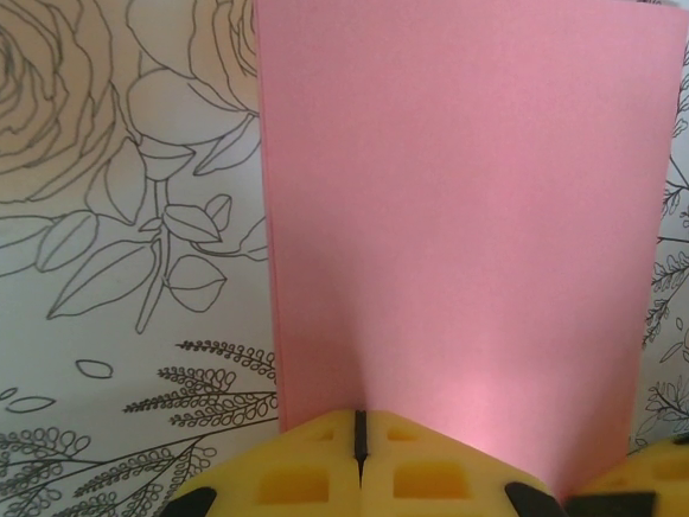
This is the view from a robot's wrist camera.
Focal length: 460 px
Between the spot at pixel (x=34, y=171) and the spot at pixel (x=624, y=145), what's closest to the camera?
Answer: spot at pixel (x=34, y=171)
Find the distance between the paper at (x=465, y=216) and the camera. I need it in meters. Number only.
Answer: 0.093
Depth estimate for the spot at pixel (x=646, y=505), please. I need it in meters. Number only.
Answer: 0.107
How far back from the lens is the spot at pixel (x=671, y=52)? I need it in meters. Number only.
Answer: 0.104
